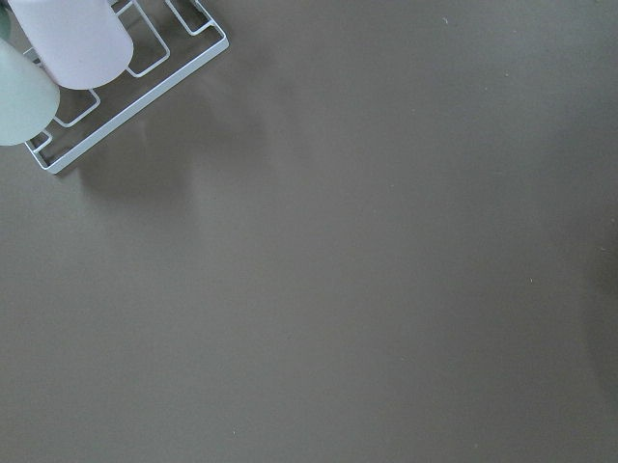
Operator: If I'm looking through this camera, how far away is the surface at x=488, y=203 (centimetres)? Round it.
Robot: 42 cm
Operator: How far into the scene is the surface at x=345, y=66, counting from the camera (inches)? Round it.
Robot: 18 in
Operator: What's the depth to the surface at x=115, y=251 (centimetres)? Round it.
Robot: 43 cm
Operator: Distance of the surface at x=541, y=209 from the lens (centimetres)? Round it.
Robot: 41 cm
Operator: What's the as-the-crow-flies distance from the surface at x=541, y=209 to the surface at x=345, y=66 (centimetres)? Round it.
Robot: 24 cm
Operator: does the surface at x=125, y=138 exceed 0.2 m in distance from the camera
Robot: Yes
